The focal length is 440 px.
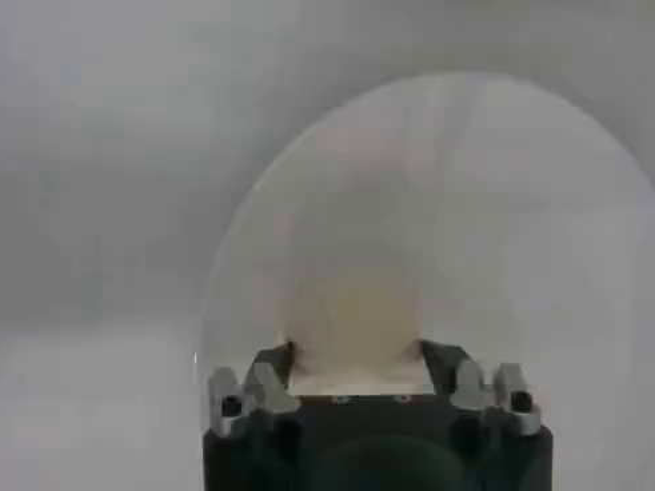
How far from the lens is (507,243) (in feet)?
0.86

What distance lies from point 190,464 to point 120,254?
114 mm

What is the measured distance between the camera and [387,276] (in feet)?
0.80

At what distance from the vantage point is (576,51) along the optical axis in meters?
0.28

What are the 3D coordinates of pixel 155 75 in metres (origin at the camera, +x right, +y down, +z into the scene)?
(-0.086, -0.085, 0.220)

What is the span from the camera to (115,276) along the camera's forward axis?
0.22 metres

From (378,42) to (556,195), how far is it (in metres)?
0.14

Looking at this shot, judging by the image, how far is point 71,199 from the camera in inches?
8.31

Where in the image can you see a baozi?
(355,314)

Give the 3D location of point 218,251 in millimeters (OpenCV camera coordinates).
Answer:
(-52, 3, 212)

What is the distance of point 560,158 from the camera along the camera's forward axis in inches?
10.39

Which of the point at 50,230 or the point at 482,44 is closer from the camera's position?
the point at 50,230

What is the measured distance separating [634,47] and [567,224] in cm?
13.7

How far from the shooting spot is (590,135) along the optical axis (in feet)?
0.85

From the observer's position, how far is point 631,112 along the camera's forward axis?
292 mm

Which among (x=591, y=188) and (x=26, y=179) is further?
(x=591, y=188)

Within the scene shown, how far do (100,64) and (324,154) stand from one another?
11.7 cm
